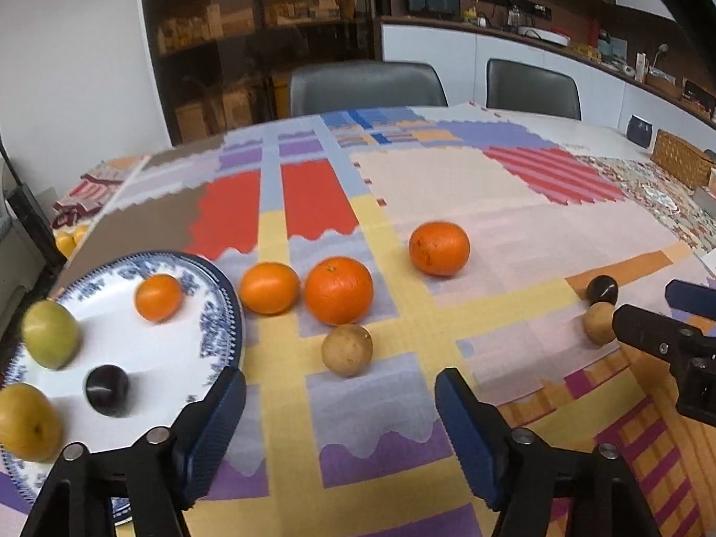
Suppose two grippers wait at opposite side edges of the image. Which one, left or right, has the longer reach to the plate seen at (x=173, y=361)?

right

Assuming grippers parked at each side edge of the image and the closer one picks things up, will the left gripper pick up the plate seen at (x=173, y=361)?

yes

